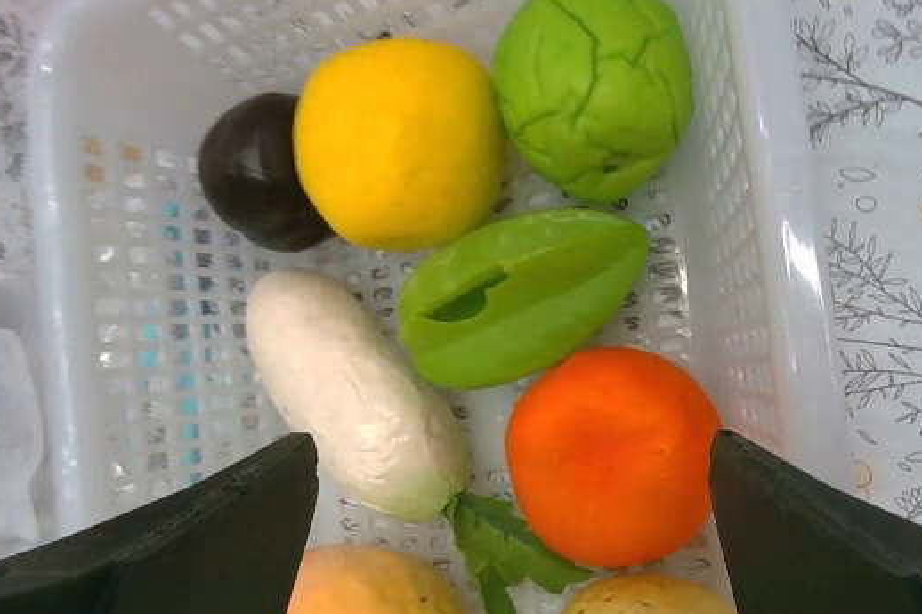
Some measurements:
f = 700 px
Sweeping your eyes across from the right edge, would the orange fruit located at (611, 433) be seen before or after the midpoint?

before

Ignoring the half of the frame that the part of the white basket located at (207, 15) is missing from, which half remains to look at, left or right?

left

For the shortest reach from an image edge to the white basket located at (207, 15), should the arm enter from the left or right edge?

left

